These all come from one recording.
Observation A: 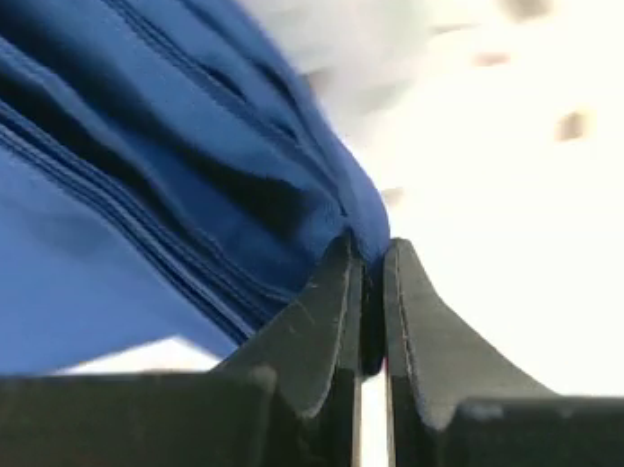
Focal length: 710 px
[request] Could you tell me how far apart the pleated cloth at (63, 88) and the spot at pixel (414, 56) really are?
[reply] 9.7 cm
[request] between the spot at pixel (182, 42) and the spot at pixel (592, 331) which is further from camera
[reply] the spot at pixel (592, 331)
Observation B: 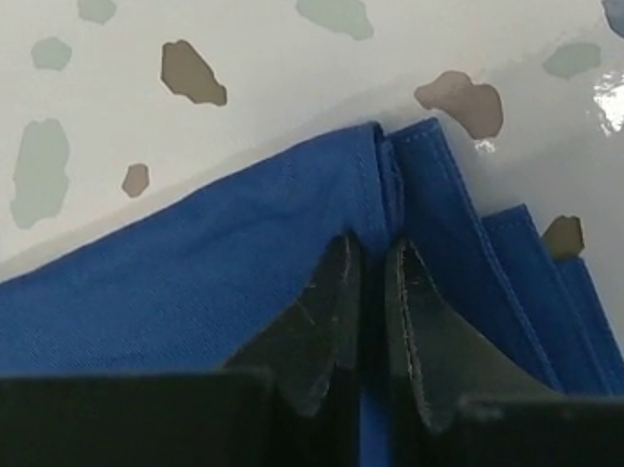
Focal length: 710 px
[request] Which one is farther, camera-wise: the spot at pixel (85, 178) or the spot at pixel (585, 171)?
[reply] the spot at pixel (85, 178)
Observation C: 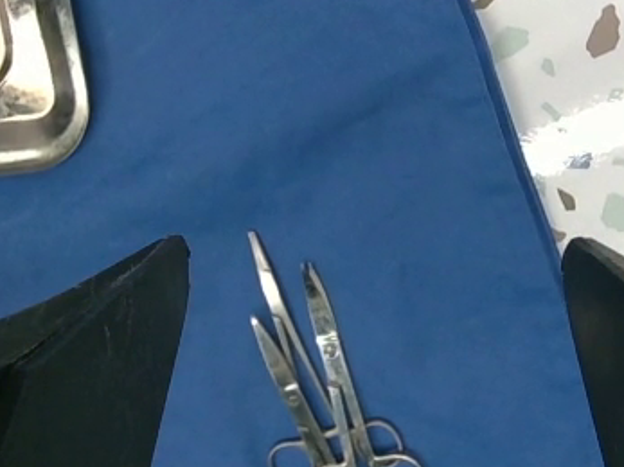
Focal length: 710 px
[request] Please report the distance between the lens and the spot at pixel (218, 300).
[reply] 35.0 cm
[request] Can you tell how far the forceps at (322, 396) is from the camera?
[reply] 35.9 cm
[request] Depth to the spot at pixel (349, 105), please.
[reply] 30.6 cm
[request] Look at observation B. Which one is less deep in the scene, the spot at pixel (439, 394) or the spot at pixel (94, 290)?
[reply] the spot at pixel (439, 394)
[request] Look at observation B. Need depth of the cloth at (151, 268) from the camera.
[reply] 16.9 cm
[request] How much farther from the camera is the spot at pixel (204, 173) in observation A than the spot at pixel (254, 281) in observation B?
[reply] 2.6 cm
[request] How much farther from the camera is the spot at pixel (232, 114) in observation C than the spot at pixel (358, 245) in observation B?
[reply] 17.7 cm
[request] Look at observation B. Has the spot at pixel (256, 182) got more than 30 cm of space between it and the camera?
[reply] no
